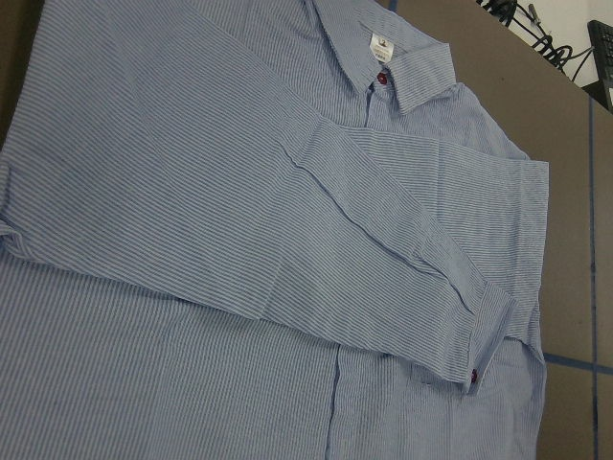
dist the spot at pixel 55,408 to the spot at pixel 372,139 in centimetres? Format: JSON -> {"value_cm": 31.2}
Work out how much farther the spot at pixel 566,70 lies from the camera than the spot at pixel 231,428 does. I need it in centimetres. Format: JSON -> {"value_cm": 56.3}
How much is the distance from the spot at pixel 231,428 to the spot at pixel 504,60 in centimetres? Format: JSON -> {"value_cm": 52.2}
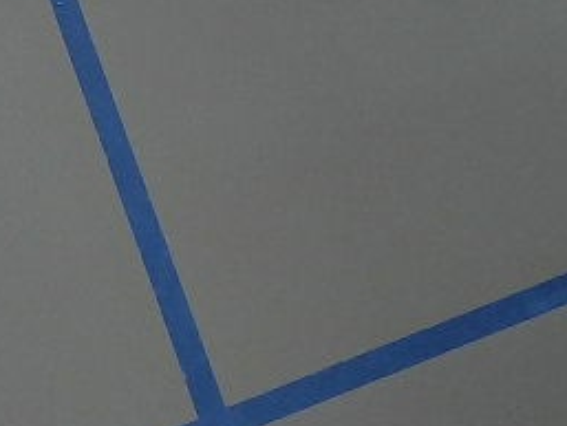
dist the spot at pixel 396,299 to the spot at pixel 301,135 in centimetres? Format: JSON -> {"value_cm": 6.7}
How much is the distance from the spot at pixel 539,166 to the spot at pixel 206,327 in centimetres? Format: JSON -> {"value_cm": 13.2}
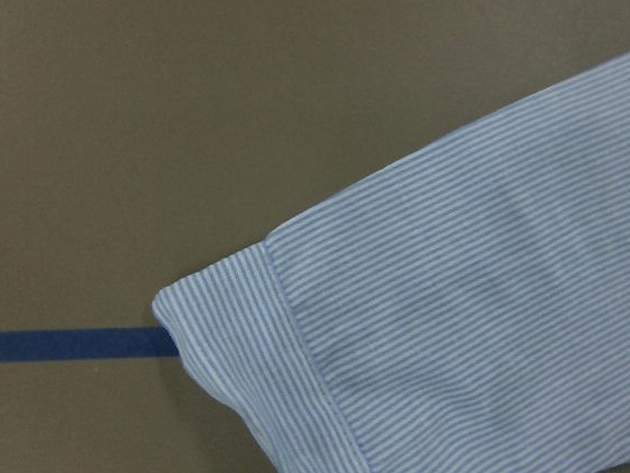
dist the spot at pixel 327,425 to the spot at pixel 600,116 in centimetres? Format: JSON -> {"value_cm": 15.6}
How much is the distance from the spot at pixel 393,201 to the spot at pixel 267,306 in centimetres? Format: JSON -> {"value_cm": 5.9}
